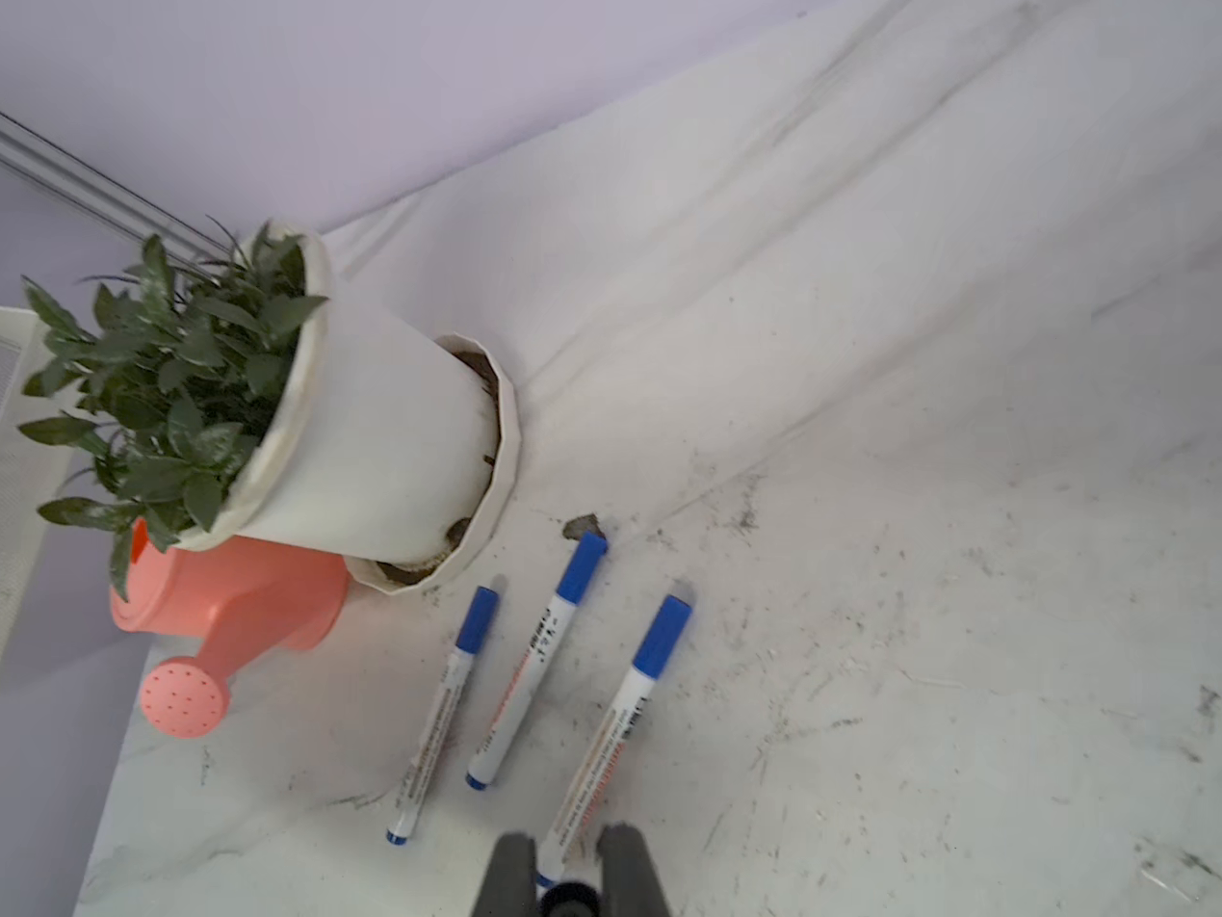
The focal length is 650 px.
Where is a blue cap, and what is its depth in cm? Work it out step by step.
Pixel: (674, 614)
Endpoints: (644, 673), (680, 600)
Apparent size = √((680 − 644)² + (673 − 600)²) = 81 px
True size ≈ 3.4 cm
Distance from the camera = focal length × true size / apparent size = 650 × 3.4 / 81 = 27.3 cm
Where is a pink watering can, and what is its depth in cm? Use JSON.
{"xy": [250, 593], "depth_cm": 40.0}
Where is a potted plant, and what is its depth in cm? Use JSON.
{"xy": [270, 412], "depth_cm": 29.3}
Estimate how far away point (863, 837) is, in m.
0.23
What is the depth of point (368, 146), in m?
0.52
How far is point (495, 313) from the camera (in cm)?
43.9
